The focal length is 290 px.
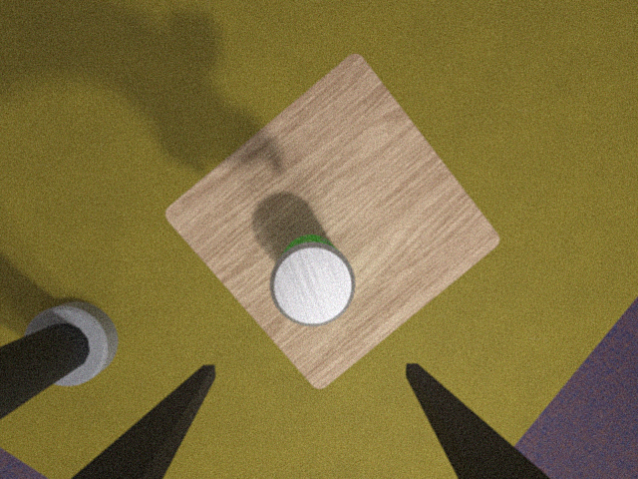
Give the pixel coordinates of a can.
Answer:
(312,281)

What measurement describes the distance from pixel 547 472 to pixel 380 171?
5.093 feet

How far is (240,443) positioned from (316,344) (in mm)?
153

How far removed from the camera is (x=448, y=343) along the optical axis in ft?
1.16

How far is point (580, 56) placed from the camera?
0.34m

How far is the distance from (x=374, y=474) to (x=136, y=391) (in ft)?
1.01

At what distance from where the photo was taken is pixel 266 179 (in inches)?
13.07

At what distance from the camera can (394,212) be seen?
1.118ft

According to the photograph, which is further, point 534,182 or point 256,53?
point 534,182

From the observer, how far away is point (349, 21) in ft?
1.06

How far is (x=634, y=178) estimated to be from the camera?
1.149ft

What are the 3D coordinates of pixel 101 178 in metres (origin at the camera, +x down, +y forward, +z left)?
(-0.069, 0.325, 0.244)

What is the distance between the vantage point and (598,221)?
352mm

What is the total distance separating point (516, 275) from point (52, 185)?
54.9 centimetres

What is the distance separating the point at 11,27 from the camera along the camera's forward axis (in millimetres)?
310

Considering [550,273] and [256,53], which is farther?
[550,273]

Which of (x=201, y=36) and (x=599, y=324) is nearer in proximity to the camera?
(x=201, y=36)

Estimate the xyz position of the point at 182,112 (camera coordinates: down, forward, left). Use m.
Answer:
(-0.142, 0.323, 0.152)
